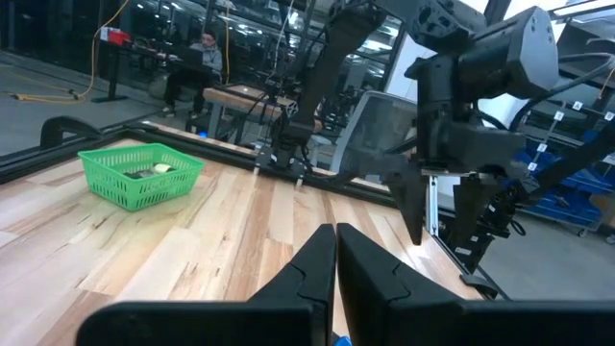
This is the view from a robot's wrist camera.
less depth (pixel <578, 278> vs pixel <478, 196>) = pixel <478, 196>
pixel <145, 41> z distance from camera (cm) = 350
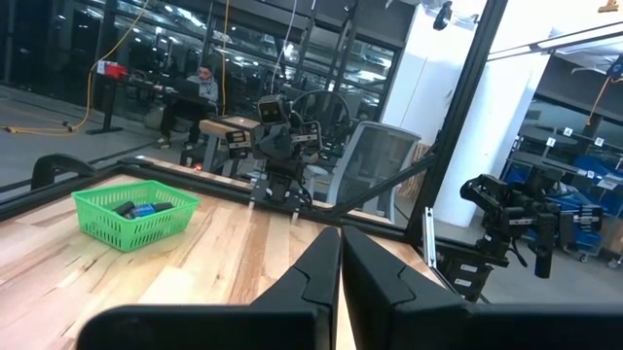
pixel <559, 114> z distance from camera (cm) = 397
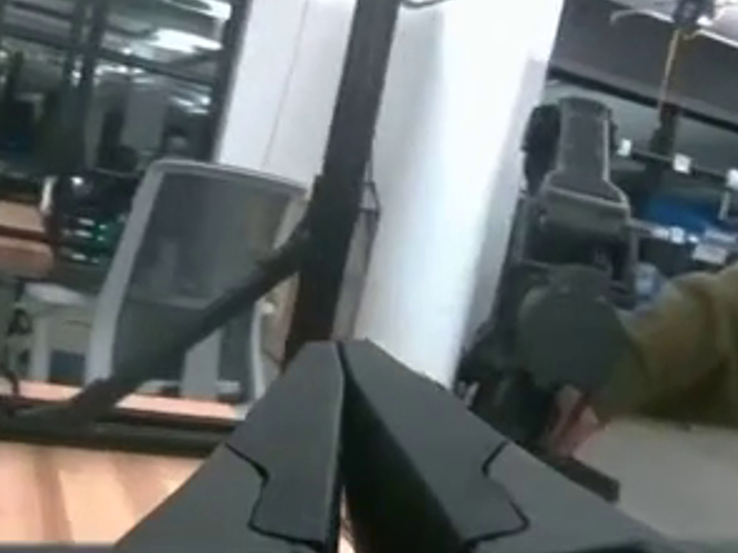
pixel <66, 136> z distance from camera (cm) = 346
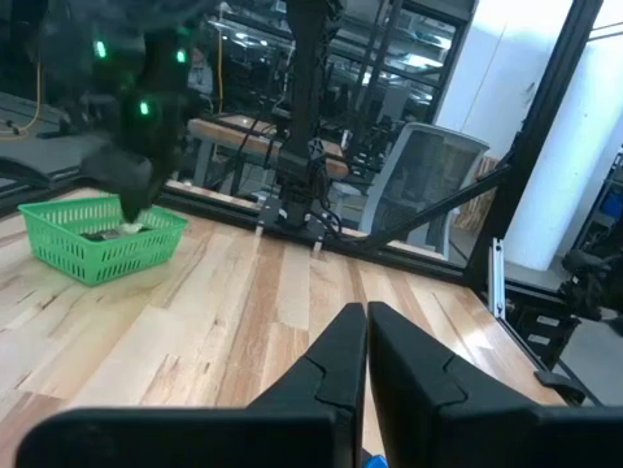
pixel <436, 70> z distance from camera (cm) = 349
